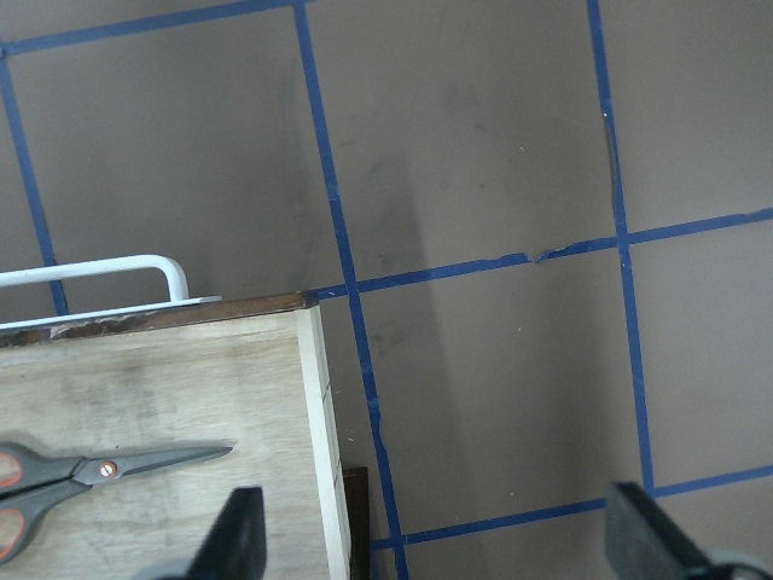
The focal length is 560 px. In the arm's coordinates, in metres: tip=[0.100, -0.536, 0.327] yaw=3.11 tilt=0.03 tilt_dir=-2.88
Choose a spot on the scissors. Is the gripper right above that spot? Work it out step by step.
Scissors: pixel (36, 482)
Going straight down, the gripper lands at: (392, 326)
Error right in the image ≈ -0.234 m
Error up in the image ≈ -0.078 m
Image right, in the arm's axes = (cos(yaw), sin(yaw)) = (cos(3.11), sin(3.11)) = (-1.000, 0.032)
Image up, in the arm's axes = (-sin(yaw), cos(yaw)) = (-0.032, -1.000)
Move = error right × image right + error up × image up = -0.234 × (-1.000, 0.032) + (-0.078) × (-0.032, -1.000) = (0.236, 0.071) m
New position = tip + move = (0.100, -0.536) + (0.236, 0.071) = (0.336, -0.465) m
Length of the move = √(0.236² + 0.071²) = 0.246 m
Lined up (within 0.02 m)? 0.246 ≥ 0.02, so no
